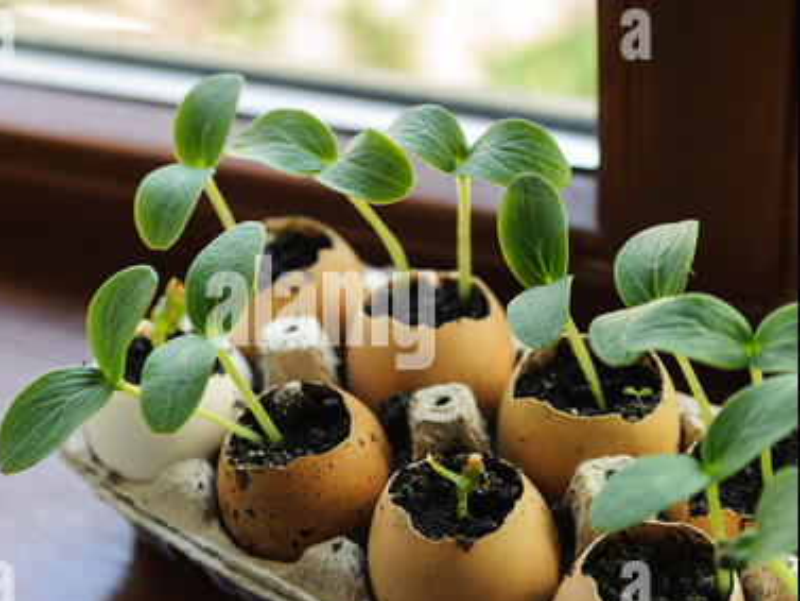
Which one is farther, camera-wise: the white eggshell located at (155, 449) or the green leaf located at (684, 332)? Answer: The white eggshell
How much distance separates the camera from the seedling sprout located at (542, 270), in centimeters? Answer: Approx. 46.6 centimeters
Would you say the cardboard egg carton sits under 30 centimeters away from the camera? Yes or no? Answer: No
